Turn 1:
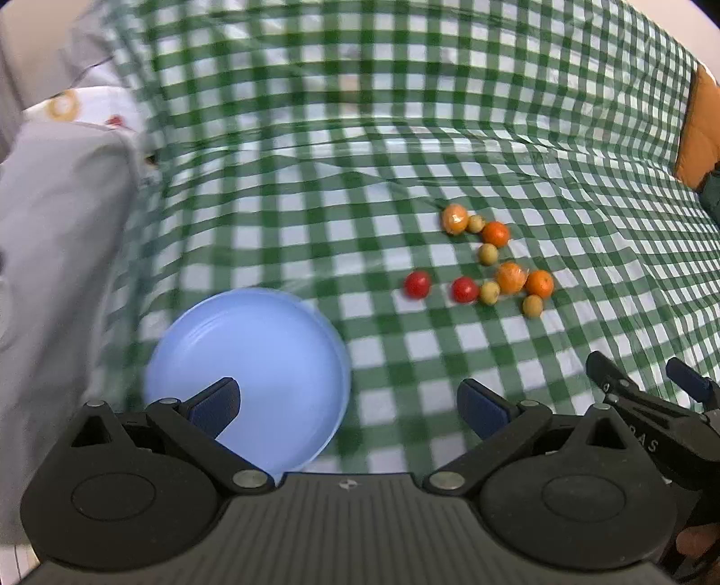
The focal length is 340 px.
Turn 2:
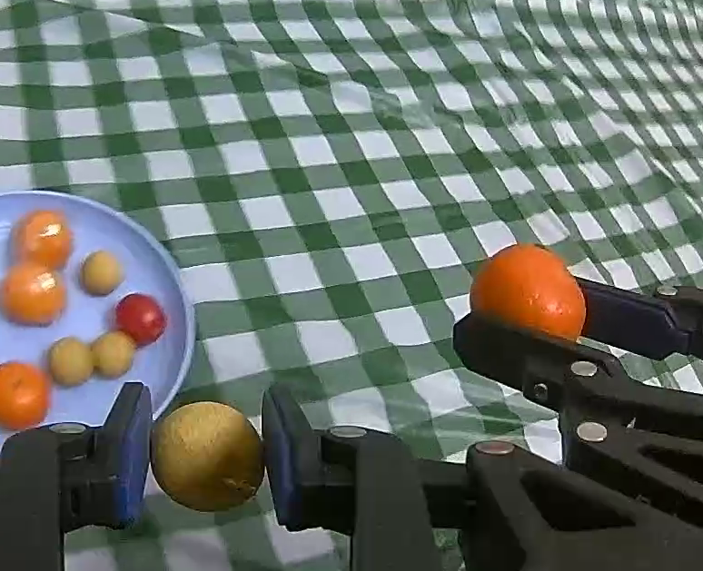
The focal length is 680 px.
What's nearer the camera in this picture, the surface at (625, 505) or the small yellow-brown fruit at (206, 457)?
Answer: The surface at (625, 505), I think.
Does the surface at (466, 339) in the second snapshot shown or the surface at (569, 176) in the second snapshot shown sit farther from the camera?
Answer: The surface at (569, 176) in the second snapshot shown is further.
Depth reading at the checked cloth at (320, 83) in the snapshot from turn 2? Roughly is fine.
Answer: That's 0.60 m.
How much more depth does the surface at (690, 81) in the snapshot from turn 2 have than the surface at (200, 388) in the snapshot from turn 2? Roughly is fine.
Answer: Close to 0.50 m.
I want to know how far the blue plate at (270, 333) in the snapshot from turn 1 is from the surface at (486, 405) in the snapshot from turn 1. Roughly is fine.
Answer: Somewhere around 0.27 m.
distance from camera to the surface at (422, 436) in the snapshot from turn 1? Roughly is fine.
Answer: The camera is 0.30 m from the surface at (422, 436) in the snapshot from turn 1.
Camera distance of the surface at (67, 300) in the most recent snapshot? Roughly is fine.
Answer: 0.39 m or so.
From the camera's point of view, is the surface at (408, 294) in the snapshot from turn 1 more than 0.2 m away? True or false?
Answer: True
